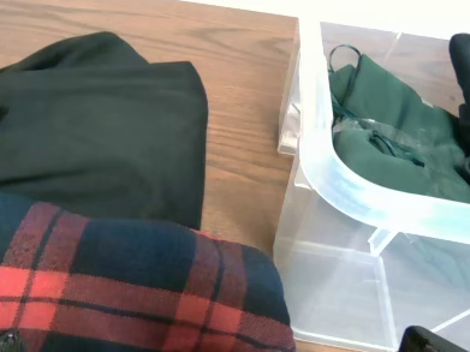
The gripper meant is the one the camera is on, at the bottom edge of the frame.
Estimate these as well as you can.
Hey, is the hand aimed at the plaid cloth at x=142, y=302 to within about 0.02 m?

no

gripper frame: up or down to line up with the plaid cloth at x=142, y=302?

down

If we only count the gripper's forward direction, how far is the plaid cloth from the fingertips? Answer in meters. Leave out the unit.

0.069

